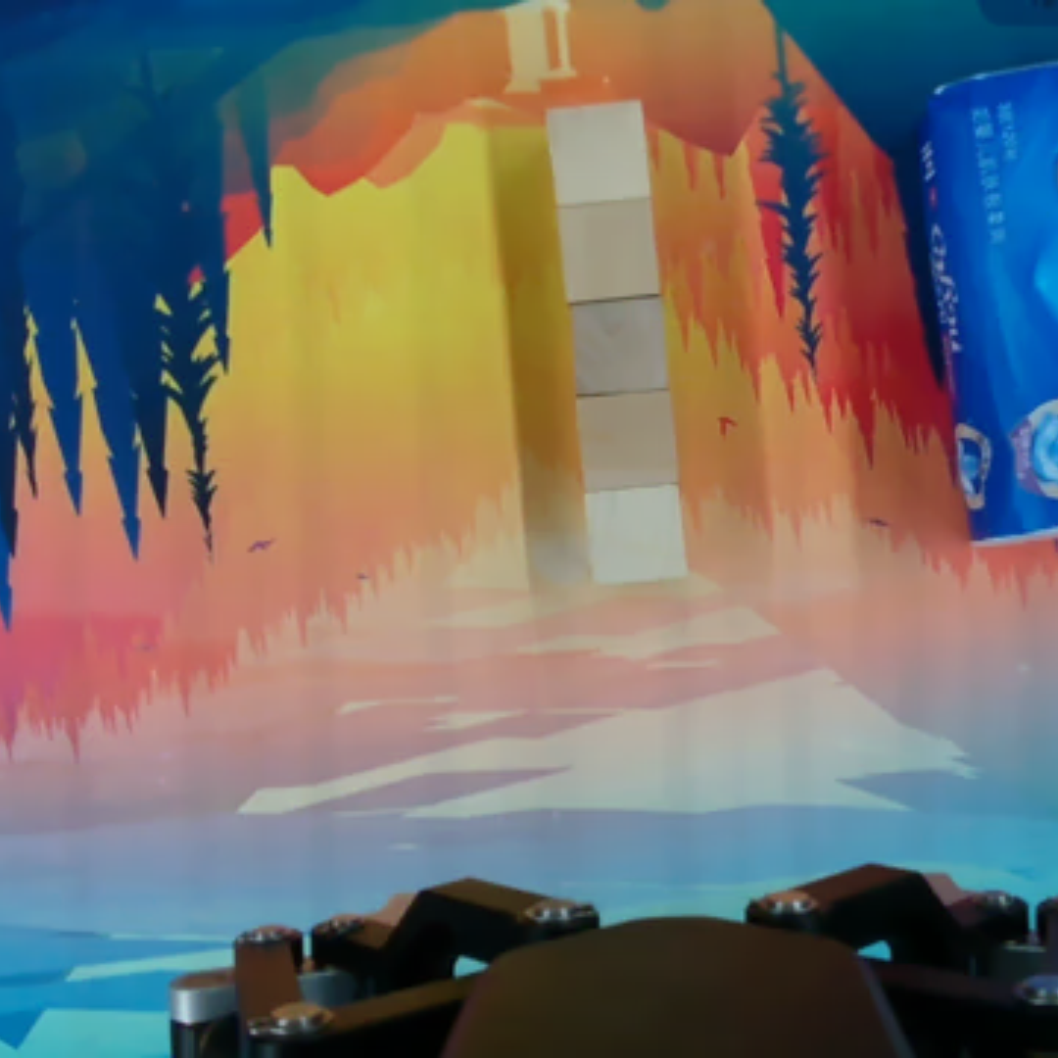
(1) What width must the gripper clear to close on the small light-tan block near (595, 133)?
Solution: 1 inch
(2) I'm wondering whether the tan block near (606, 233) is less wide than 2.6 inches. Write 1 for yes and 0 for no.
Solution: 1
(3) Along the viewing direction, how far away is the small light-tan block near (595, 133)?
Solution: 16 inches
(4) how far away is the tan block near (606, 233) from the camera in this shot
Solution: 16 inches
